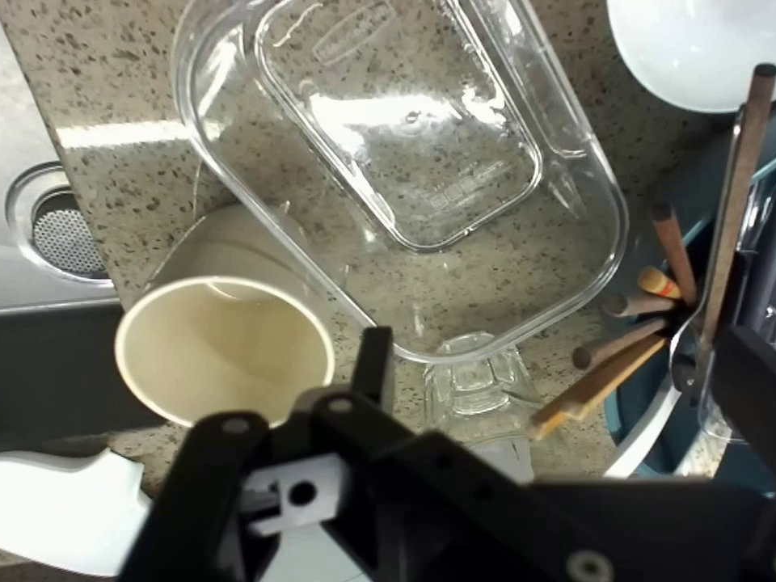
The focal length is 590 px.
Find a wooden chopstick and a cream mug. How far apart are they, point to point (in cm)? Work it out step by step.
Wooden chopstick: at (664, 217), depth: about 19.2 cm
Cream mug: at (221, 334), depth: about 32.1 cm
Offset in the image plane: about 19.8 cm
Depth offset = 32.1 - 19.2 = 12.9 cm
Total distance = sqrt(offset in the image plane^2 + depth offset^2) = sqrt(19.8^2 + 12.9^2) = 23.6 cm
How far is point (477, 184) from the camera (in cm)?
33.4
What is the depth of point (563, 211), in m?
0.353
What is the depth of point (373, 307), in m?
0.372
